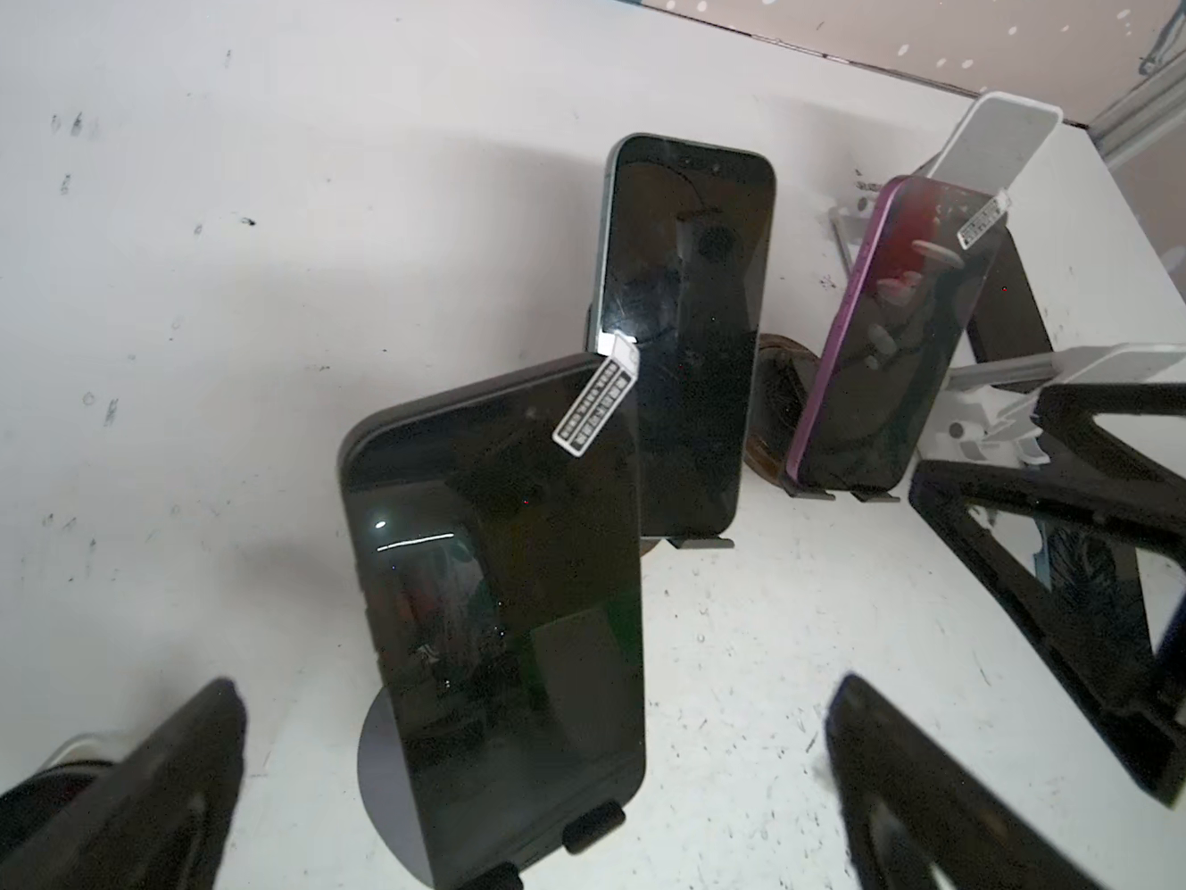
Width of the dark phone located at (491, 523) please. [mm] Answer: I'd estimate 71 mm.
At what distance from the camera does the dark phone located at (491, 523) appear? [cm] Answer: Its depth is about 13.9 cm.
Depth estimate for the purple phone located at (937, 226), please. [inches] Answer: The camera is 10.7 in from the purple phone located at (937, 226).
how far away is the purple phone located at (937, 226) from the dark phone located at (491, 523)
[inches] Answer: 9.9 in or so.
